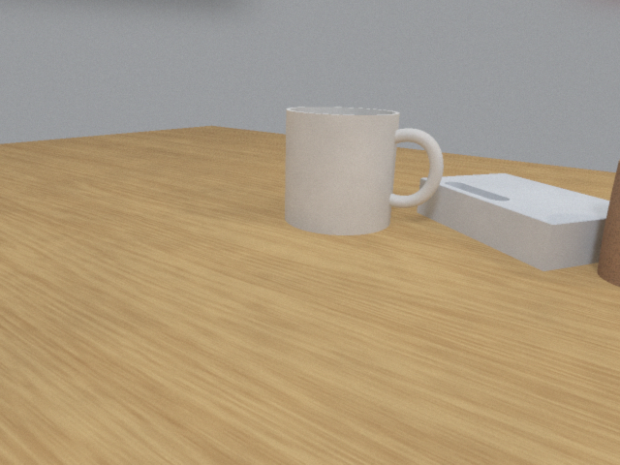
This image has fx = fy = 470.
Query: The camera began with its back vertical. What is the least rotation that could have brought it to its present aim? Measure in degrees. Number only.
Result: 18
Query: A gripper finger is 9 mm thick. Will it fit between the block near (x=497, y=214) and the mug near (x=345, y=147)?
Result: yes
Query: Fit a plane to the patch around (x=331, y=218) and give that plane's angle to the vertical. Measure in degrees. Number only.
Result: 0
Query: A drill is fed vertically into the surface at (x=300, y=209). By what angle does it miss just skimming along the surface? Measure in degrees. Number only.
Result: 0
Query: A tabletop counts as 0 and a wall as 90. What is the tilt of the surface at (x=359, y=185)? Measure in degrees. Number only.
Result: 90
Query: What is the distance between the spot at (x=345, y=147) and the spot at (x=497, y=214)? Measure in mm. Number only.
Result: 115
